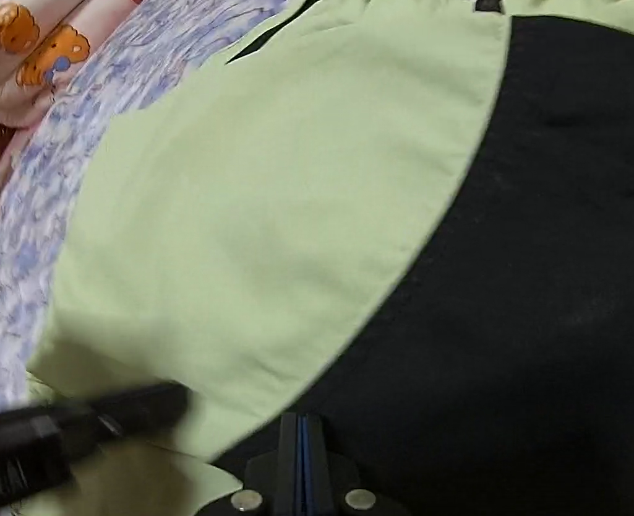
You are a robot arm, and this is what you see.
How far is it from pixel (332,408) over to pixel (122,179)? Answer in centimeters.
Approximately 21.4 cm

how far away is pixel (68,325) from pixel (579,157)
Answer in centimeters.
Approximately 25.5 cm

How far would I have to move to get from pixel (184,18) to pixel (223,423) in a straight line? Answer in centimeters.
Approximately 51.0 cm

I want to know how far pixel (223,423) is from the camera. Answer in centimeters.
Approximately 12.3 cm

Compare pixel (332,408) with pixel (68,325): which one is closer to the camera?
Pixel (332,408)

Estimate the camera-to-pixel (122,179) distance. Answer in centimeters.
Approximately 23.5 cm

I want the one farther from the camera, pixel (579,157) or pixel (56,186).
Pixel (56,186)

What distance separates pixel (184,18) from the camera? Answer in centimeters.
Approximately 41.9 cm

